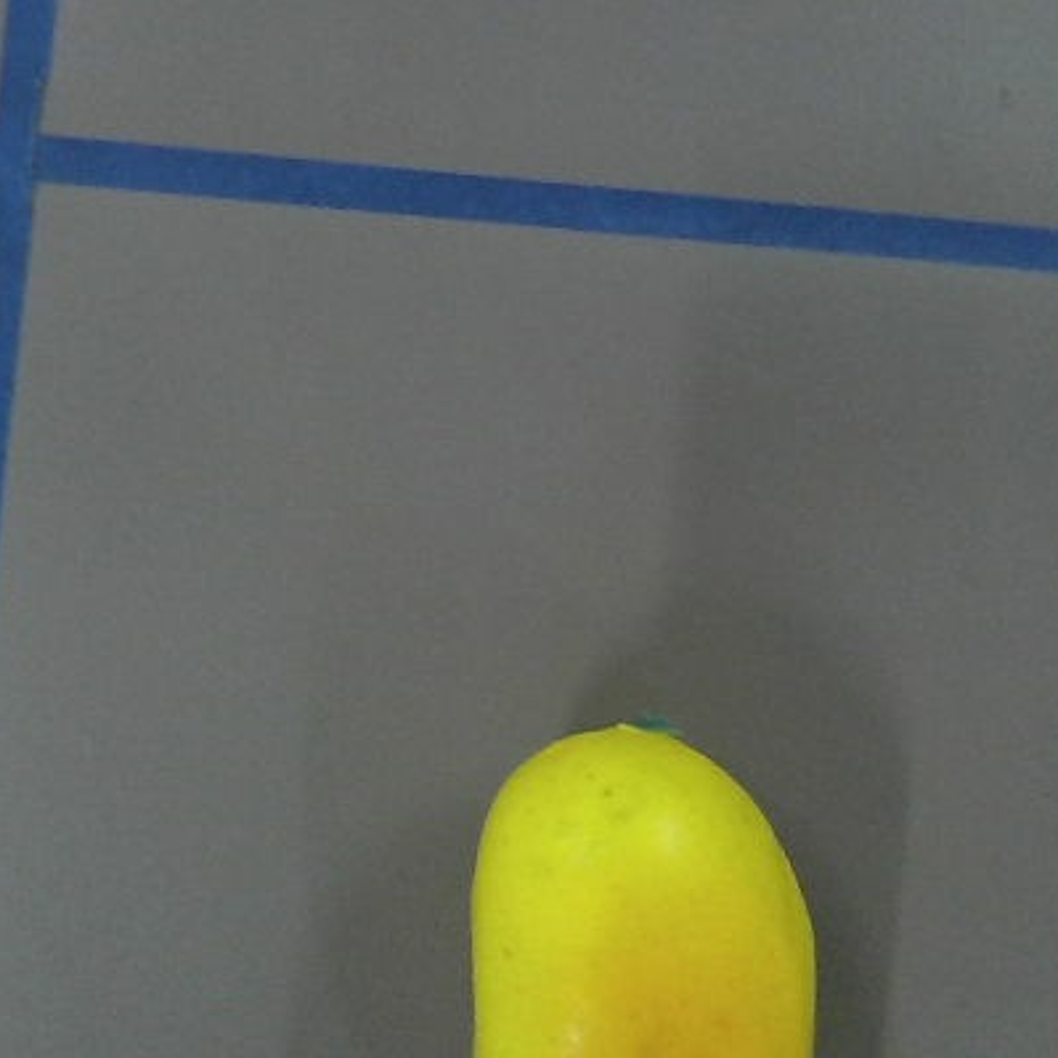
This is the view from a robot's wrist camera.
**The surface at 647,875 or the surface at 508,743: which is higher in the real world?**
surface at 647,875

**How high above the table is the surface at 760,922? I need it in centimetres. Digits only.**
5.1

